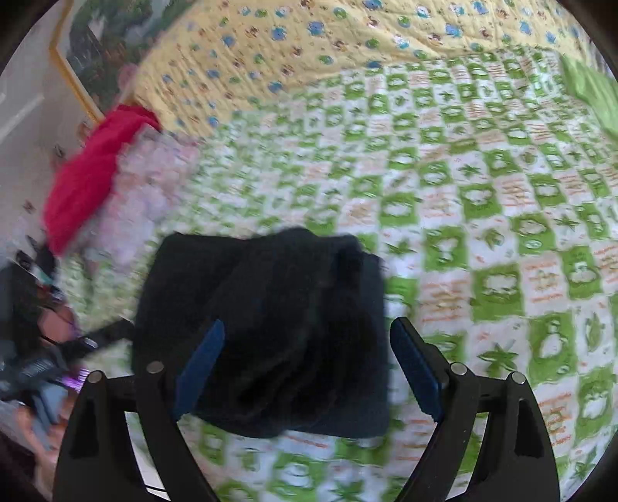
Along the viewing direction, how far away is the surface at (431, 132) (centimeters)? 26.5 cm
How far is the surface at (467, 204) from where the picture was taken (centimeters)? 17.6 cm
I'm trying to figure out how much farther back the surface at (154, 85) is than the surface at (163, 324). Any idea (centimeters)? 27.9 cm
What's the z-distance of the surface at (262, 421) from the camera (centimeters)? 12.1 cm
What is the depth value of the surface at (453, 231) (centimeters)? 17.1 cm
what depth is the surface at (296, 70) at
Report lengths in centimeters. 39.9 cm
In the actual world, the surface at (154, 85) is how far from the surface at (431, 132) (centimeters)? 72.5 cm
